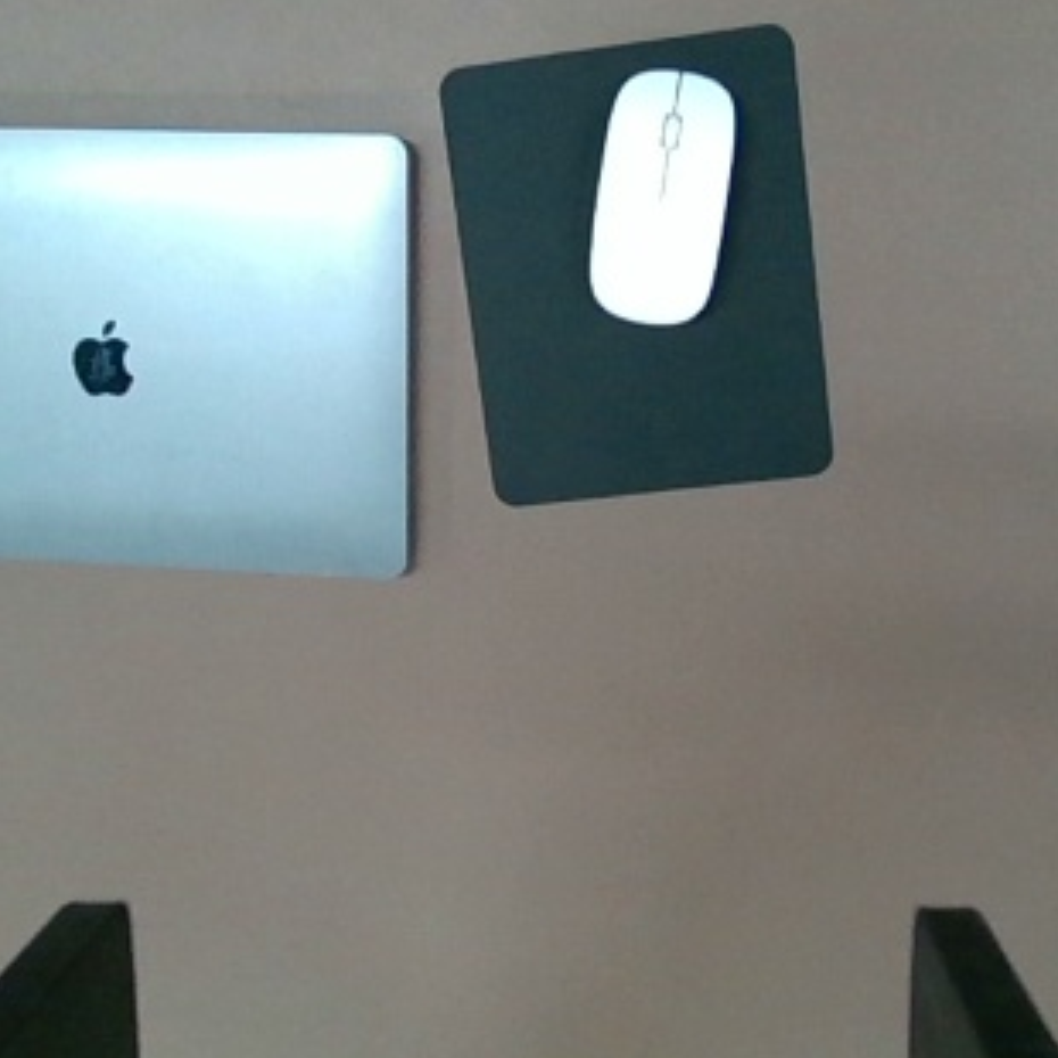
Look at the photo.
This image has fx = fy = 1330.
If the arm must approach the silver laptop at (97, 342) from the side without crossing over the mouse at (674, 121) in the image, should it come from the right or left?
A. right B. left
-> B. left
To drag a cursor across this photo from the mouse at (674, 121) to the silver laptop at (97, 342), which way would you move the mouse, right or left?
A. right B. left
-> B. left
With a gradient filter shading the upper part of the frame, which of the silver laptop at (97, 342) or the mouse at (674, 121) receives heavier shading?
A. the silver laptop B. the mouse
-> B. the mouse
